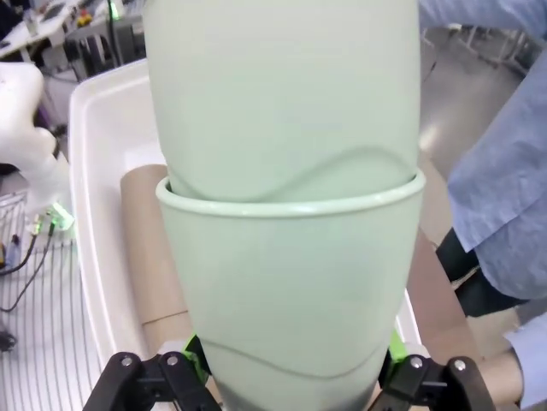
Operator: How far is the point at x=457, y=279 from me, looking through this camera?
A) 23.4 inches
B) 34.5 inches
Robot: B
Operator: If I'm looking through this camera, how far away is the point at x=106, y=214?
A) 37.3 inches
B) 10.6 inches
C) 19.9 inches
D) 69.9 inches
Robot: B
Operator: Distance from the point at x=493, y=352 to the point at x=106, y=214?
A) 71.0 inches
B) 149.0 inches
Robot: A
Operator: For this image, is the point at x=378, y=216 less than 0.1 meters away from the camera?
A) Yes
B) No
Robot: A
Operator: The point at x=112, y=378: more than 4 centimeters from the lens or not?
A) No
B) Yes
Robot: B
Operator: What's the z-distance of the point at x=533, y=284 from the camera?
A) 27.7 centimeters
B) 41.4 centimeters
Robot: B
